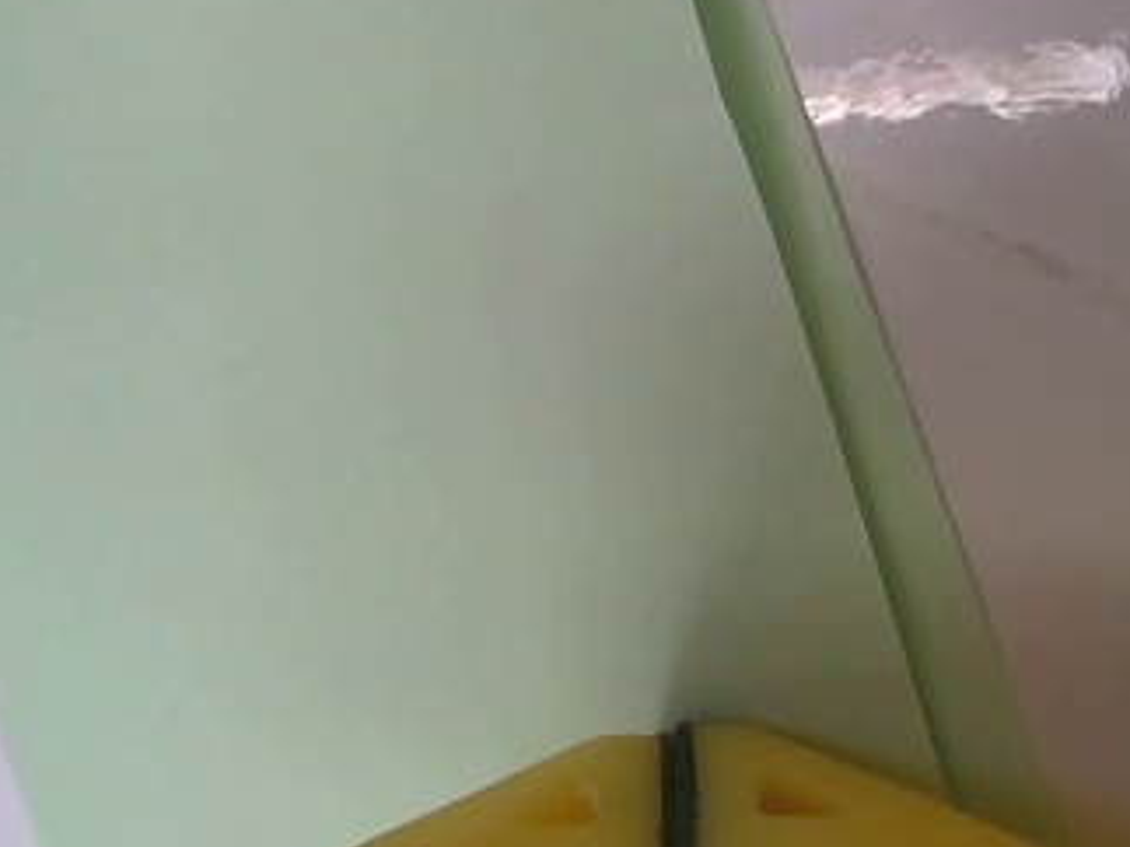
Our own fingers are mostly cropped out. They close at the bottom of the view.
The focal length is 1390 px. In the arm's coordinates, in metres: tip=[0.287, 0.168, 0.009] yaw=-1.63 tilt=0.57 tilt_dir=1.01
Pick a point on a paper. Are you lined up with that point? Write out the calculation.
Paper: at (239, 152)
Where the gripper would land: (698, 796)
Error right in the image ~ -0.037 m
Error up in the image ~ 0.043 m
Image right, in the arm's axes = (cos(yaw), sin(yaw)) = (cos(-1.63), sin(-1.63)) = (-0.059, -0.998)
Image up, in the arm's axes = (-sin(yaw), cos(yaw)) = (0.998, -0.059)
Move = error right * image right + error up * image up = -0.037 * (-0.059, -0.998) + 0.043 * (0.998, -0.059) = (0.045, 0.034) m
Target = tip + move = (0.287, 0.168) + (0.045, 0.034) = (0.332, 0.202) m
Distance to move = sqrt(0.045**2 + 0.034**2) = 0.056 m
Lined up (within 0.02 m)? 0.056 >= 0.02, so no
